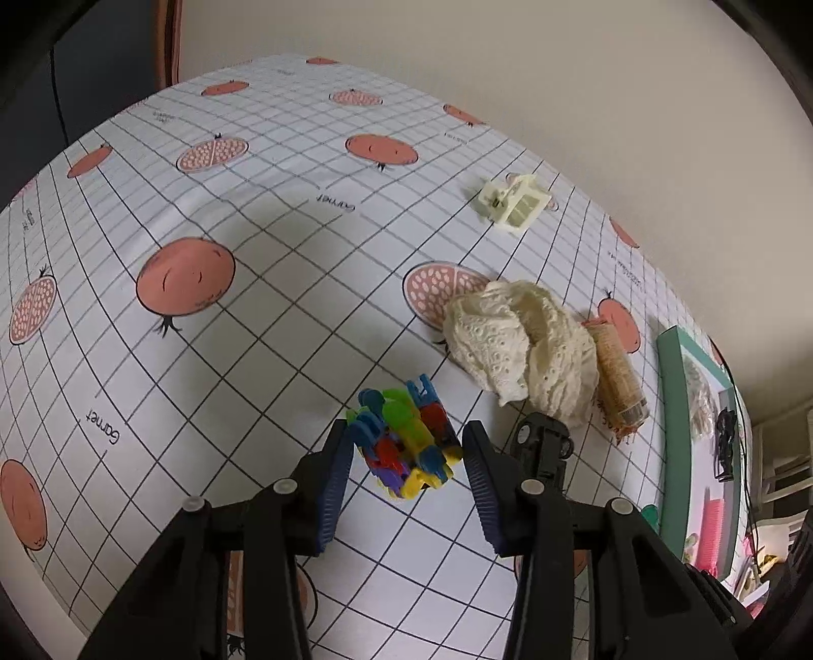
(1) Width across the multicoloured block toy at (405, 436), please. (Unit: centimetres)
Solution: 3.3 cm
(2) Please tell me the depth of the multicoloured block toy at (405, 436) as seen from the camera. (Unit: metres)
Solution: 0.102 m
